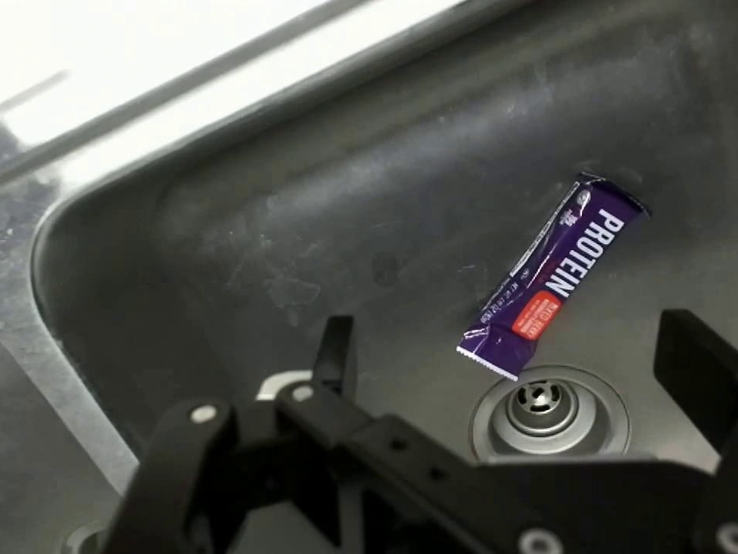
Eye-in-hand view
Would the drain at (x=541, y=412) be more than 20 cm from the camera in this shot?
yes
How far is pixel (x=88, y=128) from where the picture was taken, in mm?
The distance from the camera to pixel (x=88, y=128) is 223 mm.
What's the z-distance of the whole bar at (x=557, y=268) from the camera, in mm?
In camera coordinates, the whole bar at (x=557, y=268) has a depth of 336 mm.
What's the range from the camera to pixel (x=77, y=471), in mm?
The camera is separated from pixel (x=77, y=471) by 461 mm.
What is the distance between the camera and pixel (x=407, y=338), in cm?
In camera coordinates, pixel (x=407, y=338) has a depth of 38.7 cm.
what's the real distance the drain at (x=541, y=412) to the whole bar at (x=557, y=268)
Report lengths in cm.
The 3D distance between the drain at (x=541, y=412) and the whole bar at (x=557, y=268) comes to 13.5 cm.
